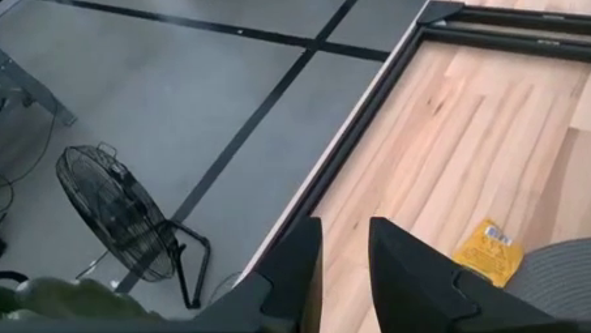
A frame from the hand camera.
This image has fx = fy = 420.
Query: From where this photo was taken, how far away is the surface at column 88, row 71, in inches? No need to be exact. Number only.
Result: 113
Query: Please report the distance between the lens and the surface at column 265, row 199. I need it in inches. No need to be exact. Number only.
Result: 68
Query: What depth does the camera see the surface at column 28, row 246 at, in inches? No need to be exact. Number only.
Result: 79
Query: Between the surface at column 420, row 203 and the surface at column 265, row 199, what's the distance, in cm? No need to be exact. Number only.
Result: 122
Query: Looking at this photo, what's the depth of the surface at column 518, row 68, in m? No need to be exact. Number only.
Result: 0.60
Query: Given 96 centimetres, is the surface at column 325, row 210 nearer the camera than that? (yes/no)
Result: Yes
